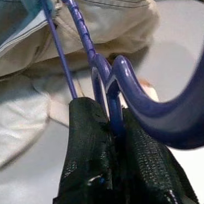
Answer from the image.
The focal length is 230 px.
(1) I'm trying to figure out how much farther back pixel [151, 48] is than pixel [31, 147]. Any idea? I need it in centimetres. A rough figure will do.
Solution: 20 cm
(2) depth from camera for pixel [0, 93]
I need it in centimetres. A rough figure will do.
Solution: 30 cm
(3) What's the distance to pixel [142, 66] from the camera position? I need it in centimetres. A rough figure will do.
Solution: 39 cm
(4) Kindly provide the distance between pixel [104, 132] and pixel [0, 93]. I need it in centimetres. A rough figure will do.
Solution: 27 cm
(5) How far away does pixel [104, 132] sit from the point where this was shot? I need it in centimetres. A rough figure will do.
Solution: 7 cm
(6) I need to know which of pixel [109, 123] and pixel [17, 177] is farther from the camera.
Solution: Pixel [17, 177]
